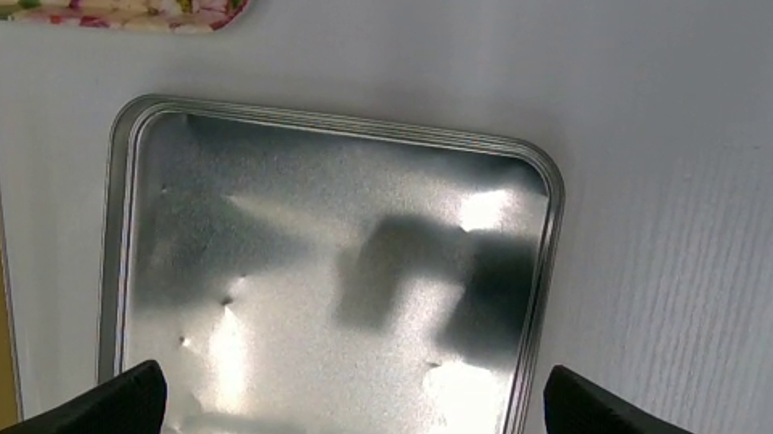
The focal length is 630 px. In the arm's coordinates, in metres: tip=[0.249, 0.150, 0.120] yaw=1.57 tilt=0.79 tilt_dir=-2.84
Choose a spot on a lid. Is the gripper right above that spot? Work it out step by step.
Lid: pixel (315, 193)
Going straight down, the gripper lands at: (432, 317)
Error right in the picture ~ -0.048 m
Error up in the picture ~ 0.048 m
Picture right, in the arm's axes = (cos(yaw), sin(yaw)) = (cos(1.57), sin(1.57)) = (0.001, 1.000)
Picture up, in the arm's axes = (-sin(yaw), cos(yaw)) = (-1.000, 0.001)
Move = error right * picture right + error up * picture up = -0.048 * (0.001, 1.000) + 0.048 * (-1.000, 0.001) = (-0.048, -0.048) m
Target = tip + move = (0.249, 0.150) + (-0.048, -0.048) = (0.201, 0.102) m
Length of the move = sqrt((-0.048)**2 + (-0.048)**2) = 0.068 m
Lined up (within 0.02 m)? 0.068 >= 0.02, so no
